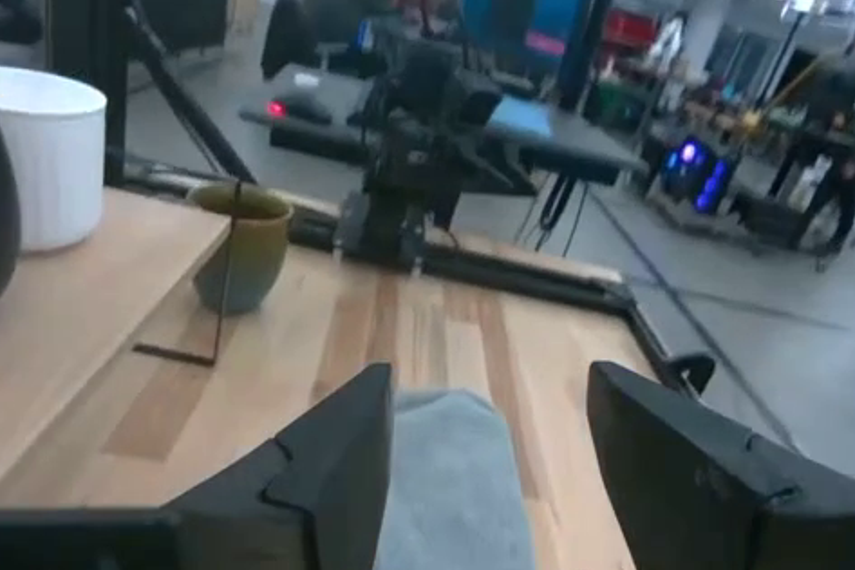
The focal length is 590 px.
Estimate how much forward motion is left before the fingertips come level with the grey cloth at pixel 456,547. In cm, please.
21.8 cm
Figure out if the end effector must move up or down in its own image frame to point at the grey cloth at pixel 456,547.
down
